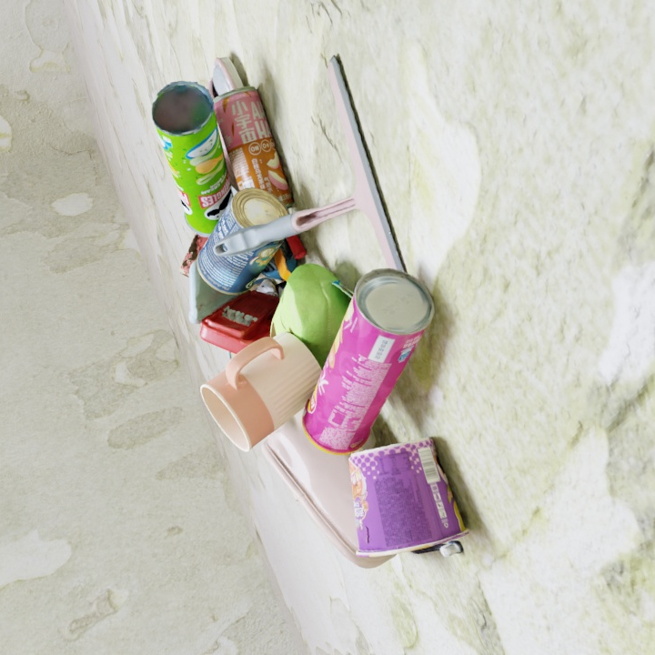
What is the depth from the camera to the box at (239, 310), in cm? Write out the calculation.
Opposite edges: (189, 272), (276, 307)
Real size across the view ~ 12.2 cm
Size in pixels = sqrt((276 - 189)**2 + (307 - 272)**2) = 94 px
Focal length ~ 830 px
Depth = focal length * real size / size in pixels = 830 * 12.2 / 94 = 107.7 cm
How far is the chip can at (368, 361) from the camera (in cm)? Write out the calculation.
Opposite edges: (408, 274), (321, 448)
Real size across the view ~ 18.0 cm
Size in pixels = sqrt((408 - 321)**2 + (448 - 274)**2) = 195 px
Depth = focal length * real size / size in pixels = 830 * 18.0 / 195 = 76.6 cm
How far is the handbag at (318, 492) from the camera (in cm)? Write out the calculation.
Opposite edges: (283, 424), (386, 562)
Real size across the view ~ 20.8 cm
Size in pixels = sqrt((386 - 283)**2 + (562 - 424)**2) = 172 px
Depth = focal length * real size / size in pixels = 830 * 20.8 / 172 = 100.4 cm
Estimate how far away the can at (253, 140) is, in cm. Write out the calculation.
Opposite edges: (247, 86), (288, 207)
Real size across the view ~ 15.1 cm
Size in pixels = sqrt((288 - 247)**2 + (207 - 86)**2) = 128 px
Depth = focal length * real size / size in pixels = 830 * 15.1 / 128 = 97.9 cm
